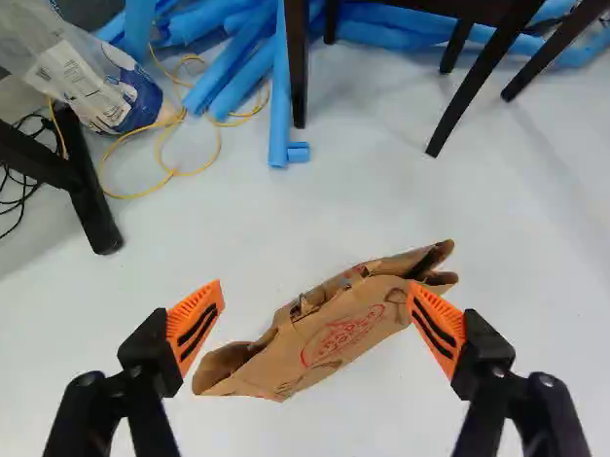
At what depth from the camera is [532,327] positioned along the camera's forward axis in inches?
22.39

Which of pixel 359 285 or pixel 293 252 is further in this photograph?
pixel 293 252

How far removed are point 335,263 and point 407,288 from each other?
0.30 meters

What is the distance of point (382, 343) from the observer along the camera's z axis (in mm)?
574

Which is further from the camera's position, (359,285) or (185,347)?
(359,285)

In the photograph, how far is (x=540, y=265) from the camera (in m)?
0.61

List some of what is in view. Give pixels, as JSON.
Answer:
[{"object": "bag", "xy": [350, 333]}]

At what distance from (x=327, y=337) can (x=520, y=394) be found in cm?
34.6

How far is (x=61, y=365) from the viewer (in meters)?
0.58

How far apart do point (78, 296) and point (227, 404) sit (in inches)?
19.66

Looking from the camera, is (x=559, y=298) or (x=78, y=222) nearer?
(x=559, y=298)

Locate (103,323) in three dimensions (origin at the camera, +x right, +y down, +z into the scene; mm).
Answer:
(-530, 250, 612)

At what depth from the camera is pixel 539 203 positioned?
2.198ft

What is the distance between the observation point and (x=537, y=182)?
0.69 m

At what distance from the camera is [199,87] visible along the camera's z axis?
759 mm

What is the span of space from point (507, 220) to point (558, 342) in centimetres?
35.0

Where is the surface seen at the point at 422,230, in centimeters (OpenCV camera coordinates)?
(34.0, 0.7, 65.8)

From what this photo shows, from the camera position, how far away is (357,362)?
22.18 inches
